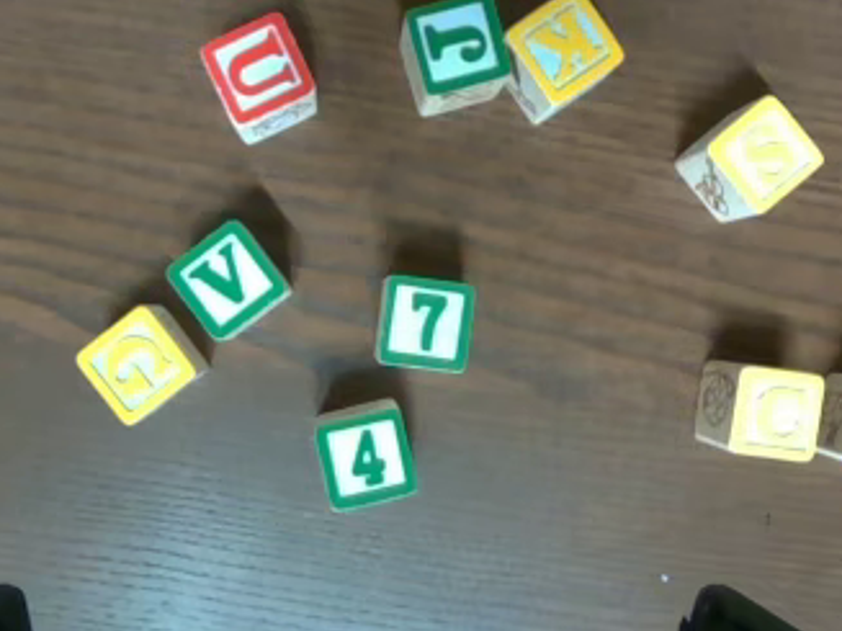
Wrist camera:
<question>Confirm or deny: the yellow cube at (x=142, y=361) is wider than 20 millimetres.
a) No
b) Yes</question>
<answer>b</answer>
<question>Set the gripper width for the green cube at (x=227, y=282): how wide is it?
a) 149 millimetres
b) 31 millimetres
c) 68 millimetres
d) 327 millimetres</question>
<answer>b</answer>
<question>Looking at this photo, what's the depth of the yellow cube at (x=142, y=361)?
a) 280 millimetres
b) 2473 millimetres
c) 579 millimetres
d) 1196 millimetres</question>
<answer>a</answer>
<question>please estimate depth for the green cube at (x=227, y=282)
a) 498 millimetres
b) 279 millimetres
c) 157 millimetres</question>
<answer>b</answer>
